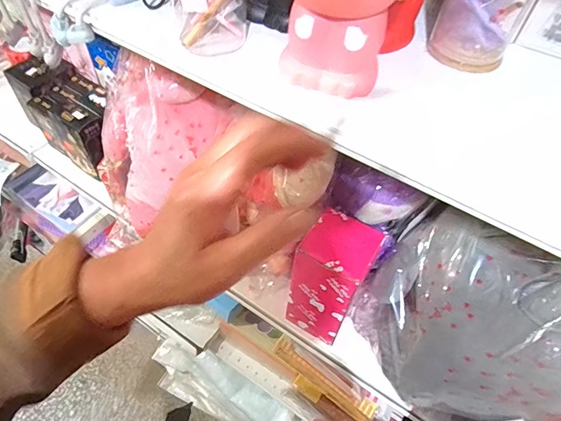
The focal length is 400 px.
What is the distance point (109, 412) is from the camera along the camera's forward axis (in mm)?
1299

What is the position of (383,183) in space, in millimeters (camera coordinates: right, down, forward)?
(126, -34, 503)

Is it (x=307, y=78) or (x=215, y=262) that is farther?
(x=307, y=78)

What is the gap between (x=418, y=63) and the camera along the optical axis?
1.233 ft

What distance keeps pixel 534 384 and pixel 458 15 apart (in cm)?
36.3

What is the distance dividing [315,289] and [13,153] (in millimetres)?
1044

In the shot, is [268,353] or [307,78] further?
[268,353]

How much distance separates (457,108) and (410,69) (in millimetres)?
54

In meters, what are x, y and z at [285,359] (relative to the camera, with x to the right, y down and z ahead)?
(0.009, 0.276, 0.750)

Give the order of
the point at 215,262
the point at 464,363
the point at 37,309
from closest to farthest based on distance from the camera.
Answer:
the point at 215,262, the point at 37,309, the point at 464,363

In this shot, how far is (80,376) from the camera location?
132.6 cm

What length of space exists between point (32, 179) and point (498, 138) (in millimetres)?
1136

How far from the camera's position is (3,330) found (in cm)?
25.5

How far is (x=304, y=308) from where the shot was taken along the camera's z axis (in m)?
0.571

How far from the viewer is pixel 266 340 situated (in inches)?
34.24

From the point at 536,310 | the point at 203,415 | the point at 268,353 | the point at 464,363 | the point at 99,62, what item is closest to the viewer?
the point at 536,310

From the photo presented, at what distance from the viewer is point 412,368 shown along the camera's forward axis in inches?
20.00

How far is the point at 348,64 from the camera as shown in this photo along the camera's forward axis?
0.312m

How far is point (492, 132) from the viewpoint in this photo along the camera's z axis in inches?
13.74

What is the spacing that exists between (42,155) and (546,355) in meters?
0.936

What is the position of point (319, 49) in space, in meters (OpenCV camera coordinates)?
(0.029, -0.123, 0.309)

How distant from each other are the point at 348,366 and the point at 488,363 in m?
0.218

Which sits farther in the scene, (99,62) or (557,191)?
(99,62)
